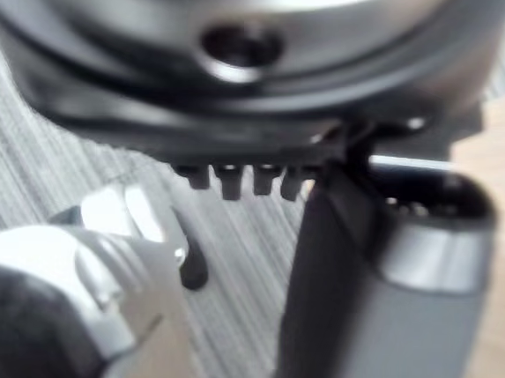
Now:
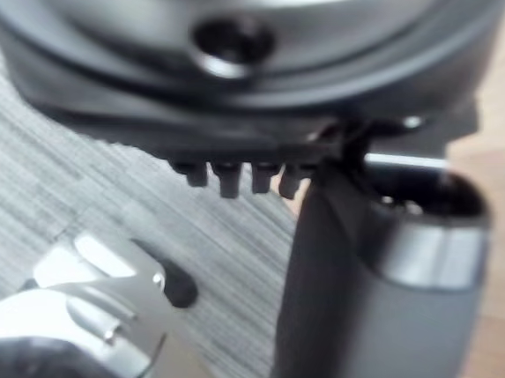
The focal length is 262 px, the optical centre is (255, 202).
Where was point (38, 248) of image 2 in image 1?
[91, 184]
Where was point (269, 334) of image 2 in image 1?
[255, 345]
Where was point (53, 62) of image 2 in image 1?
on the gripper
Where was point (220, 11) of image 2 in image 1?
moved
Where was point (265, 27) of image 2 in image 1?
moved
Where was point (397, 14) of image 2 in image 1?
moved
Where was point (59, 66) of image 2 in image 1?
on the gripper
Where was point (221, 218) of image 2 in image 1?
[255, 222]
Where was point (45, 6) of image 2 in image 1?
moved
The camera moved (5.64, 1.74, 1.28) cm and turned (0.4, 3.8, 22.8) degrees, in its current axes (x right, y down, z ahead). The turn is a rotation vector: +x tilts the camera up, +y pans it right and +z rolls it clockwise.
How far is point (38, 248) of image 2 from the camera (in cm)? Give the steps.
Same point in image 1: (91, 184)
Lens distortion: small
With the camera's turn undone = (91, 184) rotated by (-0.4, -3.8, -22.8) degrees = (73, 256)
Parallax in x = 73 - 38 = 35 px
Pixels from centre = 73 - 255 = -182 px
Depth = (focal length * move right - pixels from centre * move ahead) / parallax = (262 * 5.64 - (-182) * 1.28) / 35 = (1477.68 - (-232.96)) / 35 = 1710.64 / 35 = 48.9 cm
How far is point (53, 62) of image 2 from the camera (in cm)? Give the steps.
Same point in image 1: it moves with the camera, so can't triangulate
Estimated depth ≈ 4.1 cm
